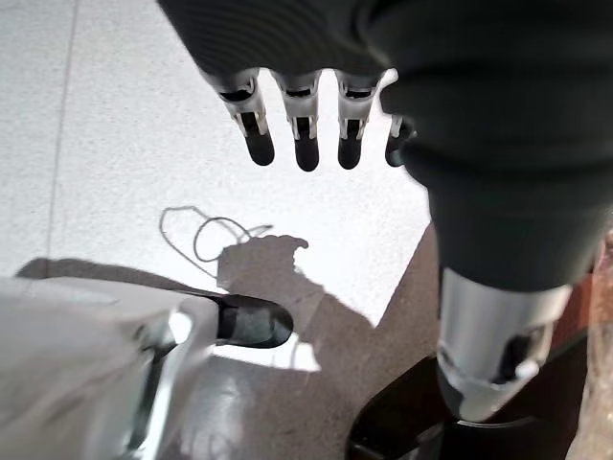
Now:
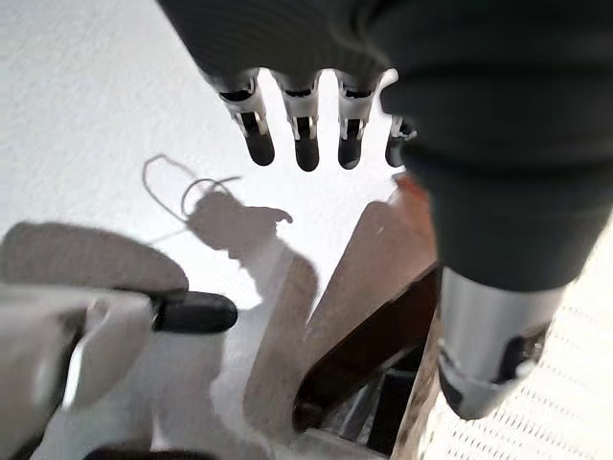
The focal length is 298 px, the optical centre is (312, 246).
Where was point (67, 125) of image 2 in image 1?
[142, 129]
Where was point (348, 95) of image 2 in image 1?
on the gripper
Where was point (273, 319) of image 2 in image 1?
[326, 341]
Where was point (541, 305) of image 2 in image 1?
on the gripper
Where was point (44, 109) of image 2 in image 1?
[122, 114]
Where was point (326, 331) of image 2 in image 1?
[384, 360]
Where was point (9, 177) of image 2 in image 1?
[80, 173]
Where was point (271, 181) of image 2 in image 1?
[331, 194]
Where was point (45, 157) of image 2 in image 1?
[117, 157]
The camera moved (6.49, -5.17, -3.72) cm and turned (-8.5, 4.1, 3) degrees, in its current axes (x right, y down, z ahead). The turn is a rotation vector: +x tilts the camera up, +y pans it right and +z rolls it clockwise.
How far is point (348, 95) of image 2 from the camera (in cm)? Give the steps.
Match in image 1: it moves with the camera, so can't triangulate
Estimated depth ≈ 14.5 cm
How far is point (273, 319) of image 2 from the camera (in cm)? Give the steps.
Match in image 1: (326, 341)
Lens distortion: small
Without the rotation = (326, 341) rotated by (8.5, -4.1, -3) degrees = (308, 294)
Parallax in x = 308 - 273 = 35 px
Pixels from centre = 308 - 312 = -4 px
Depth = (focal length * move right - pixels from centre * move ahead) / parallax = (298 * 6.49 - (-4) * (-3.72)) / 35 = (1934.02 - 14.88) / 35 = 1919.14 / 35 = 54.8 cm
